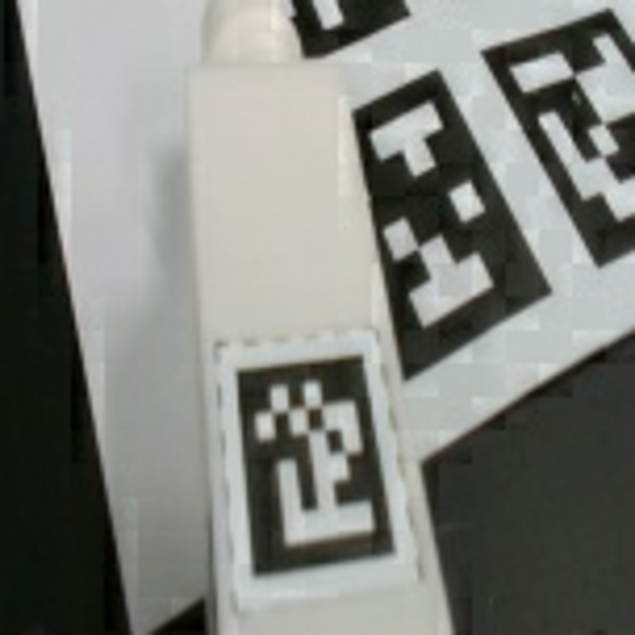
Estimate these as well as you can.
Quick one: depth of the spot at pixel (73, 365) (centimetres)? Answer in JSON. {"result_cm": 13.0}
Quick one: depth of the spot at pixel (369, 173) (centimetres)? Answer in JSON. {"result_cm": 16.3}
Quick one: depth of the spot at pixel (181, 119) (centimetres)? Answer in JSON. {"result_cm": 16.2}
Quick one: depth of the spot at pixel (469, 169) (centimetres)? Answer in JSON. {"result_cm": 16.8}
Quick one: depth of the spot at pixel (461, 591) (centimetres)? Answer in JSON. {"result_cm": 12.3}
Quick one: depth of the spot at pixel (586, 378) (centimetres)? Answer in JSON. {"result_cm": 14.6}
